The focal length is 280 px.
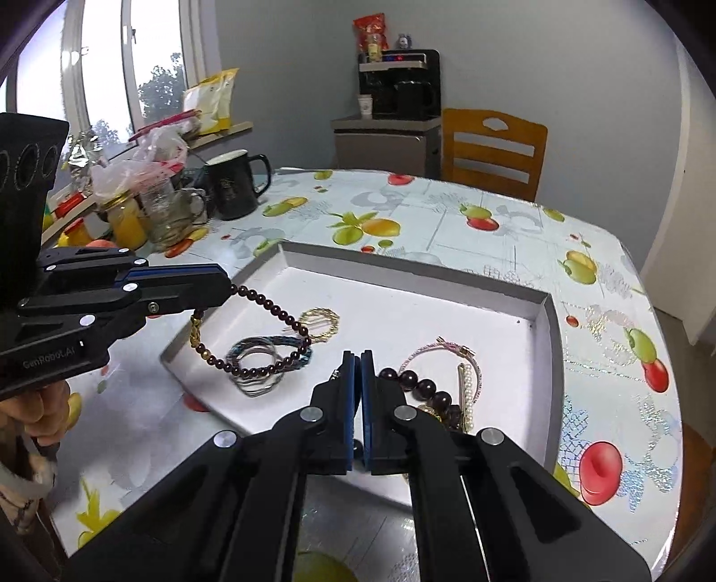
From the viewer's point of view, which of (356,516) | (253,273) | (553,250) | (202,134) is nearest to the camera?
(356,516)

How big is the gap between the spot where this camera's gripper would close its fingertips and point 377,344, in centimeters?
10.0

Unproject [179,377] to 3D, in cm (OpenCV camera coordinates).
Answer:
(-15.6, 7.5, 20.2)

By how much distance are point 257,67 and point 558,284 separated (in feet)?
4.382

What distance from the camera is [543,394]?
0.513ft

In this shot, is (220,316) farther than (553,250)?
No

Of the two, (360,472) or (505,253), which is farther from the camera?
(505,253)

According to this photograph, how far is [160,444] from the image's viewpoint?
0.160 metres

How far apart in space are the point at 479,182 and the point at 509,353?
960 millimetres

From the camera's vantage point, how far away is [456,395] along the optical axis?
184mm

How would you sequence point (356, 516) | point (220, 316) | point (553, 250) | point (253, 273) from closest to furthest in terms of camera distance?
point (356, 516) < point (220, 316) < point (253, 273) < point (553, 250)

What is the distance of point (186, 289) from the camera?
0.107 meters

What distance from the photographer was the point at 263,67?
2.882 ft

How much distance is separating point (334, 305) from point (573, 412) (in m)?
0.241

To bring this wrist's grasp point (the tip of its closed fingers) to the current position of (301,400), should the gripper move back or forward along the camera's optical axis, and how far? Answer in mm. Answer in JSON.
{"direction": "forward", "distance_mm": 65}

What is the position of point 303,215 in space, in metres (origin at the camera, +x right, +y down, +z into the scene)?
(-0.084, -0.129, 0.435)

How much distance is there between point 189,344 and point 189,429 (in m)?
0.079

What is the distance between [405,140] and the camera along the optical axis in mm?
906

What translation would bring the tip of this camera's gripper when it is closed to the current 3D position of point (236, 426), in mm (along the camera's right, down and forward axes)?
(-88, 61, 44)

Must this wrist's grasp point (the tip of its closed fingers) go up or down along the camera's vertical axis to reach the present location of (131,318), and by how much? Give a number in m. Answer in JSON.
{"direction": "up", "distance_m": 0.027}

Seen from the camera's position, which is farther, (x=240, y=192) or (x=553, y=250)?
(x=240, y=192)

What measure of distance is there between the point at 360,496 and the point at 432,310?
0.563 ft

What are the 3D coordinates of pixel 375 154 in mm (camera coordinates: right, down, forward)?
(83, -553, 993)

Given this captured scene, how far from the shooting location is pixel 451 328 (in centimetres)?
23.1

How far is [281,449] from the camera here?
6.3cm

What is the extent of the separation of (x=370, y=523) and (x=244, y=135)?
4.198 feet

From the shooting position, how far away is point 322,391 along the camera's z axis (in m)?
0.096
